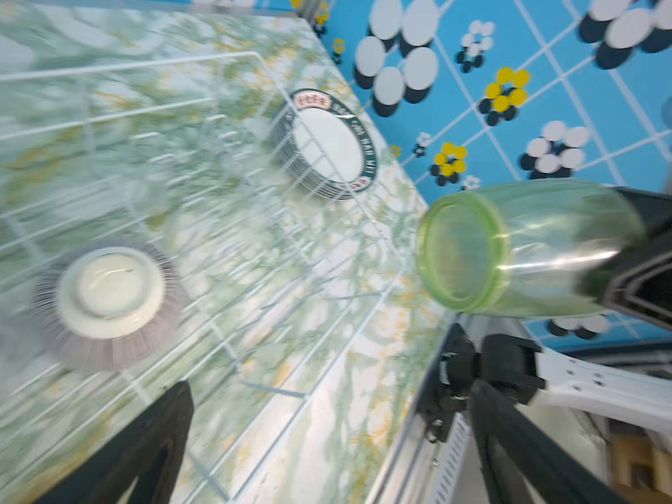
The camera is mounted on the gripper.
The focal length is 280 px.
camera-to-pixel (2, 387) distance: 226 mm
pixel (109, 476) z distance from camera: 64 mm
pixel (219, 208) z distance from camera: 374 mm
range delta pixel (348, 92) minus pixel (388, 337): 164 mm
pixel (574, 373) / pixel (219, 208) distance: 520 mm
d(pixel (588, 302), pixel (348, 92)): 630 mm
sensor-to-pixel (574, 373) distance: 398 mm
